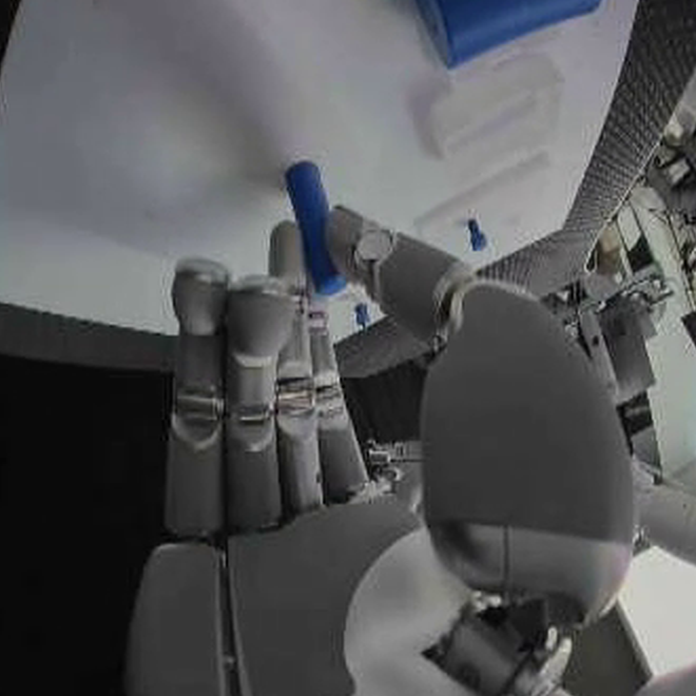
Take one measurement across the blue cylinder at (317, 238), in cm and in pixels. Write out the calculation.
Physical size ≈ 5.0 cm
Endpoints: (299, 164), (331, 293)
Apparent size = √((331 - 299)² + (293 - 164)²) = 133 px
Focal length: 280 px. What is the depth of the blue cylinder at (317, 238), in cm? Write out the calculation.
Depth = focal length · physical size / apparent size = 280 · 5.0 / 133 = 10.5 cm
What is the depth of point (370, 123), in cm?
12.0
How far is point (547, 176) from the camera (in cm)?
18.9
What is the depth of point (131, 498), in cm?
23.9
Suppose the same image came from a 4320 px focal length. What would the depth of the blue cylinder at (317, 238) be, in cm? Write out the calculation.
Depth = focal length · physical size / apparent size = 4320 · 5.0 / 133 = 162.4 cm
